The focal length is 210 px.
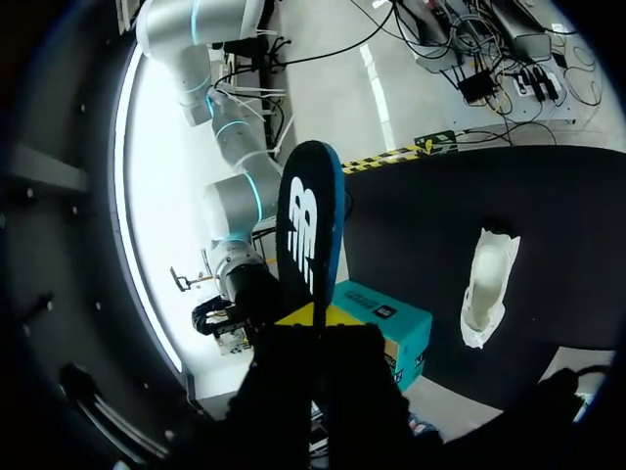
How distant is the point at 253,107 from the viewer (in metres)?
2.850

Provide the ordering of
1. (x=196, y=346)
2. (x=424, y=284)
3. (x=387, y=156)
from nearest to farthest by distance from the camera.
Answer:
(x=424, y=284)
(x=387, y=156)
(x=196, y=346)

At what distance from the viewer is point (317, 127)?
2.040m

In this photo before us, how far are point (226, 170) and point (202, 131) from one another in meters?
0.735

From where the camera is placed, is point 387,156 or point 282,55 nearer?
point 387,156

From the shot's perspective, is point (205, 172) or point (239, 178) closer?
point (239, 178)

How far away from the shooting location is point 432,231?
0.452m

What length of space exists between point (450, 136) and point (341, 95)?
1.113m

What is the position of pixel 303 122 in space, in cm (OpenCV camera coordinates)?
(-16.5, -128.7, 223.3)

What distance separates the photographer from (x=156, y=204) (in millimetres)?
2219

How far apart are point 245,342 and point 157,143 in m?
3.473

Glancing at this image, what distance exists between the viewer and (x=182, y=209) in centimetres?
242.7

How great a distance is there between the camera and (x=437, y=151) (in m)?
1.019

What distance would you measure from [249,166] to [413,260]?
470 mm

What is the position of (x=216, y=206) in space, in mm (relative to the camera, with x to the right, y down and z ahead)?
(-169, -41, 316)

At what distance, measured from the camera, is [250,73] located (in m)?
2.574

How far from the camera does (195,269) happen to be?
2.572 meters

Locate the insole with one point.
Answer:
(308, 230)
